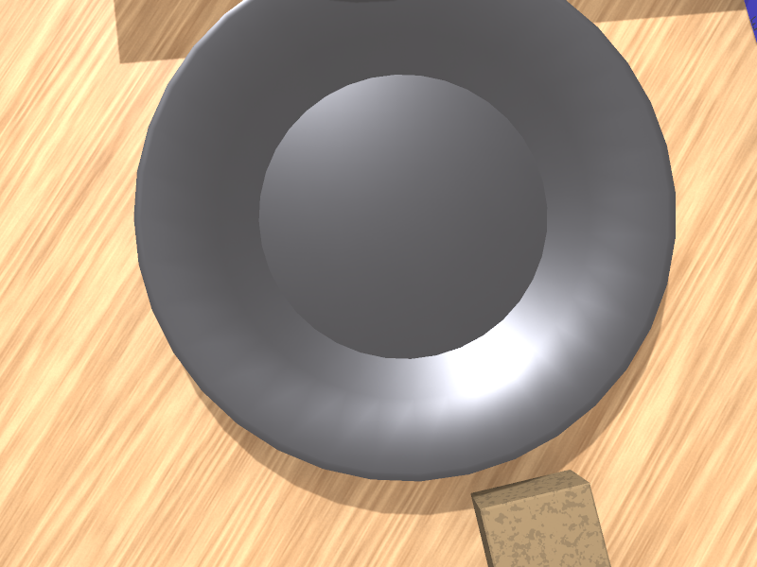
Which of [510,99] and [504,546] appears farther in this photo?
[510,99]

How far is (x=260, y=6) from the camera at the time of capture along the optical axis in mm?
265

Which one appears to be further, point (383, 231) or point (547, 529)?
point (383, 231)

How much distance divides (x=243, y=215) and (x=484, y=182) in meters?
0.11

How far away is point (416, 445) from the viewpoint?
25.3 cm

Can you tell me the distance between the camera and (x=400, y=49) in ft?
0.91

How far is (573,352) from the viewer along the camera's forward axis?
10.17 inches

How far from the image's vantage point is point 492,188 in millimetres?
277

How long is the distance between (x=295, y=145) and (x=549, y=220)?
117 millimetres

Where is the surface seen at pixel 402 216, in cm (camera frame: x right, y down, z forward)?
(1.1, -2.9, 27.5)

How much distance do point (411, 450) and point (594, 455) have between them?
83mm

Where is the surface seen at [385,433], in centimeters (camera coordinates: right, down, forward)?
(0.3, 6.1, 25.5)

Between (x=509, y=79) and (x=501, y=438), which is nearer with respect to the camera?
(x=501, y=438)

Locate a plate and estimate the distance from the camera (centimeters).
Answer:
(405, 227), 27.5 centimeters

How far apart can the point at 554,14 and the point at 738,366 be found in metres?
0.17

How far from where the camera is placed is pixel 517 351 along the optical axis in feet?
0.87

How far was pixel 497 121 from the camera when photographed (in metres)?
0.28

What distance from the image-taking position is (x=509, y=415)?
0.835 feet
